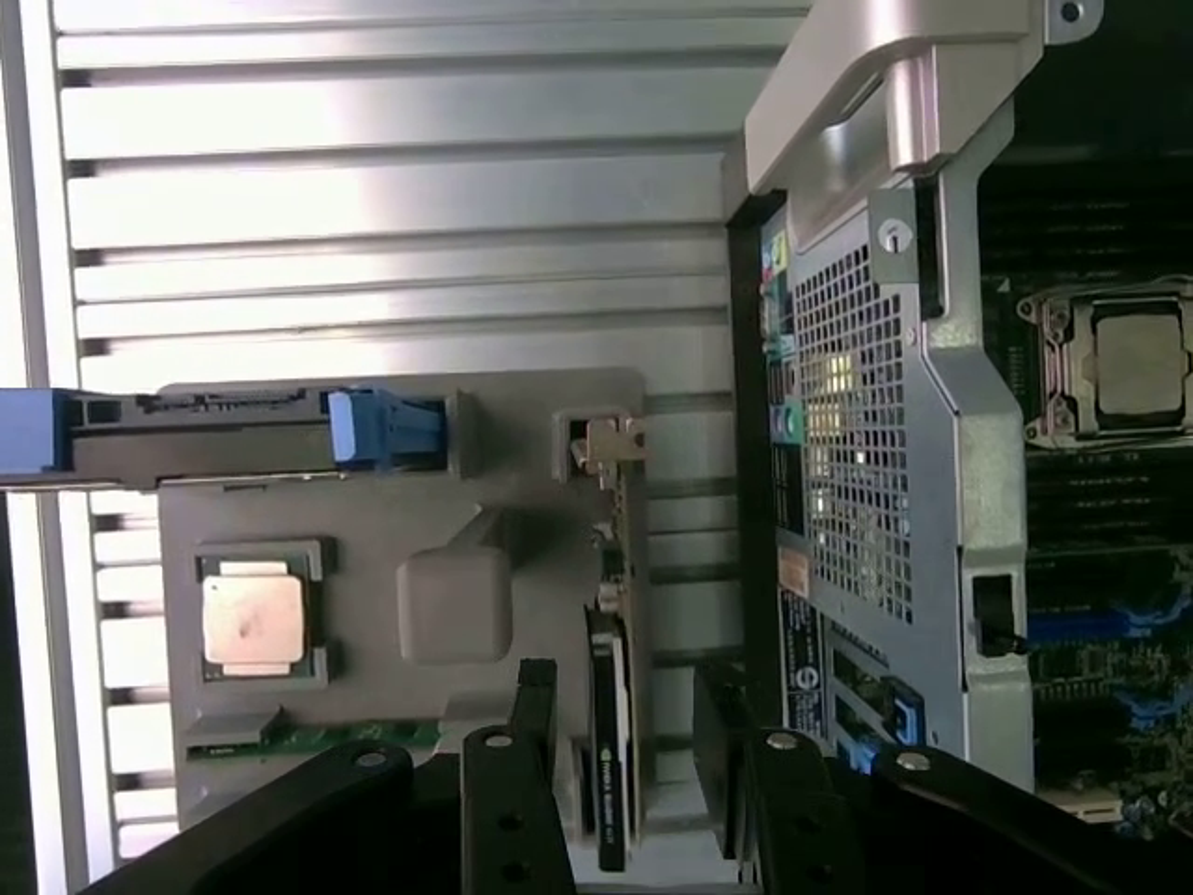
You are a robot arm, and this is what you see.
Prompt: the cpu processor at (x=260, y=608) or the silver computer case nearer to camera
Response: silver computer case

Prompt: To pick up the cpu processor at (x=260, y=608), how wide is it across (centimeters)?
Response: 4.7

